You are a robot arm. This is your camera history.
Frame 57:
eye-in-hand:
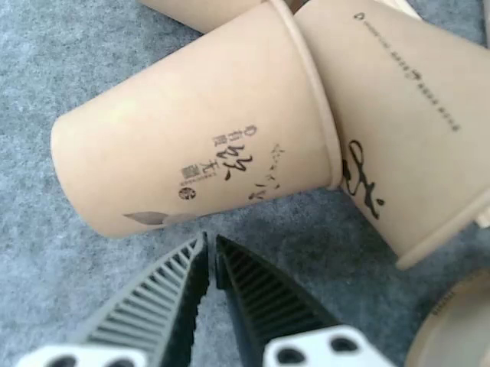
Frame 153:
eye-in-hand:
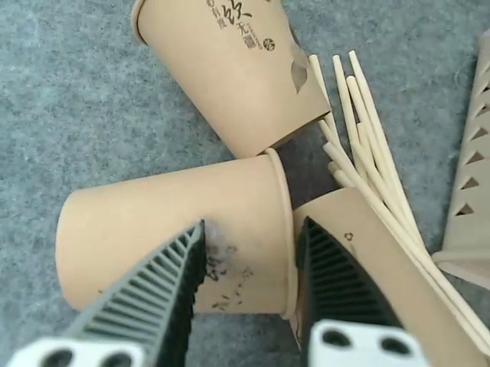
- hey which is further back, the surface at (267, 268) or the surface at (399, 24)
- The surface at (399, 24)
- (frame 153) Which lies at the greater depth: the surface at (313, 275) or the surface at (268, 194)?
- The surface at (268, 194)
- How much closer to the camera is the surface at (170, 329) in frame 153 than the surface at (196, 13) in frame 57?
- 2.5 inches
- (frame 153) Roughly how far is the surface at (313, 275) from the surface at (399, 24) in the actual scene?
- 8.2 inches
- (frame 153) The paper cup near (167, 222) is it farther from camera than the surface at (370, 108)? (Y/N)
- N
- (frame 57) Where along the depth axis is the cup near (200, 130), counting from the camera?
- 4.1 inches
